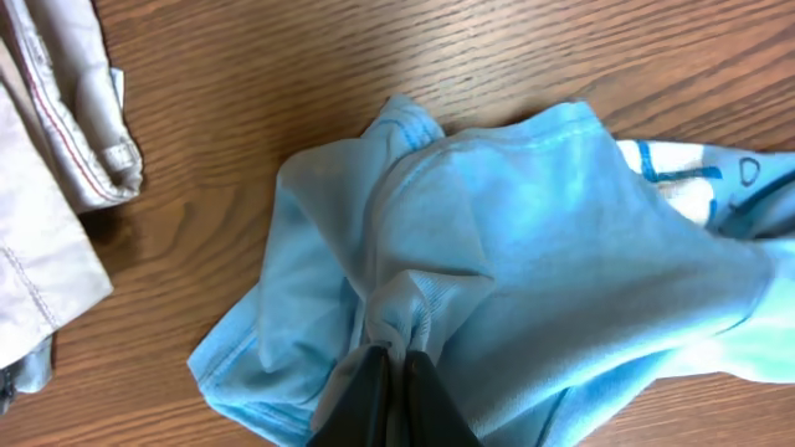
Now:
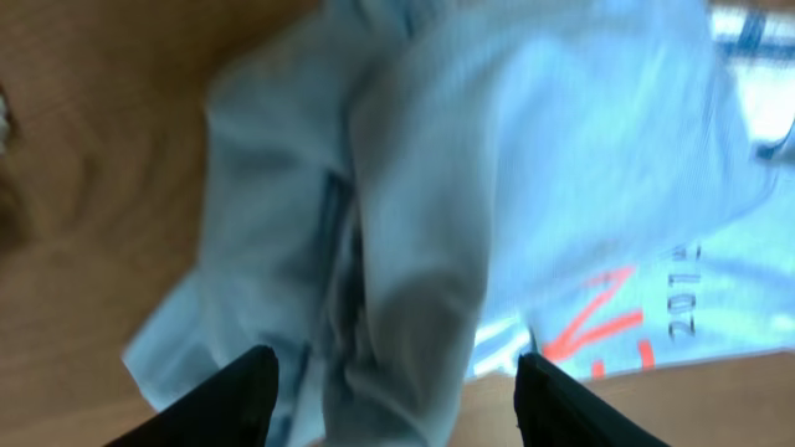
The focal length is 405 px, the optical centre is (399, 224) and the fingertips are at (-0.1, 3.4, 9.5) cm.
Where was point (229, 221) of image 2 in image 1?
[283, 252]
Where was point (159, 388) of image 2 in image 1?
[214, 383]
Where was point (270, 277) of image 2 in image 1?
[309, 294]
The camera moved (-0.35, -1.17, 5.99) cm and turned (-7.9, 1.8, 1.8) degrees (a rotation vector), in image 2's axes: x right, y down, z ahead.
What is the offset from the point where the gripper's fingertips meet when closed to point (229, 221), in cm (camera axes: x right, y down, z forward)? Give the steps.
Same point in image 1: (283, 252)
Lens distortion: small
Corrected for the turn = (283, 252) rotated by (7.9, -1.8, -1.8) degrees = (269, 200)
Parallax in x = 269 - 229 = 40 px
Pixels from centre = 269 - 399 = -130 px
Depth = (focal length * move right - pixels from centre * move ahead) / parallax = (405 * (-0.35) - (-130) * 5.99) / 40 = (-141.75 - (-778.7)) / 40 = 636.95 / 40 = 15.9 cm
Right of the camera = (x - centre x) * depth / focal length = (229 - 399) * 15.9 / 405 = -6.7 cm
Down from the camera = (y - centre y) * depth / focal length = (221 - 224) * 15.9 / 405 = -0.1 cm
Offset = (right, down, depth) - fingertips = (-6.7, -0.1, 15.9) - (-0.1, 3.4, 9.5) = (-6.6, -3.5, 6.4) cm
Would the fingertips close on that exact spot? no
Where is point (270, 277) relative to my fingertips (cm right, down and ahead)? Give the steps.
Same point in image 1: (309, 294)
Lens distortion: small
Corrected for the turn = (309, 294) rotated by (7.9, -1.8, -1.8) degrees = (298, 241)
Parallax in y = 241 - 277 = -36 px
Pixels from centre = 241 - 224 = 17 px
Depth = (focal length * move down - pixels from centre * move ahead) / parallax = (405 * (-1.17) - 17 * 5.99) / (-36) = (-473.85 - 101.83) / (-36) = -575.68 / (-36) = 16.0 cm
Right of the camera = (x - centre x) * depth / focal length = (270 - 399) * 16.0 / 405 = -5.1 cm
Down from the camera = (y - centre y) * depth / focal length = (277 - 224) * 16.0 / 405 = 2.1 cm
Offset = (right, down, depth) - fingertips = (-5.1, 2.1, 16.0) - (-0.1, 3.4, 9.5) = (-5.0, -1.3, 6.5) cm
Would the fingertips close on that exact spot? no
